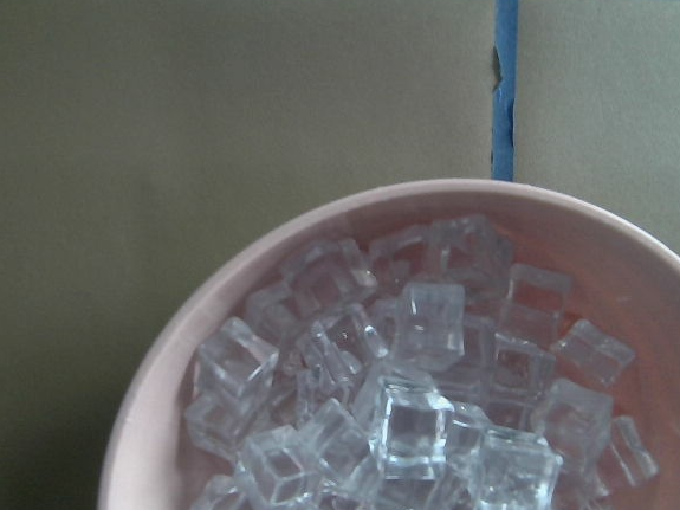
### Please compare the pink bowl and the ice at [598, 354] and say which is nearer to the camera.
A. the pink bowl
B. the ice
A

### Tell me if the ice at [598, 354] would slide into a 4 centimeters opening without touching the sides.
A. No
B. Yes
B

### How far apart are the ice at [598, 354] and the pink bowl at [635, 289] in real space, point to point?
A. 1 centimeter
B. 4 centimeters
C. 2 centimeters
B

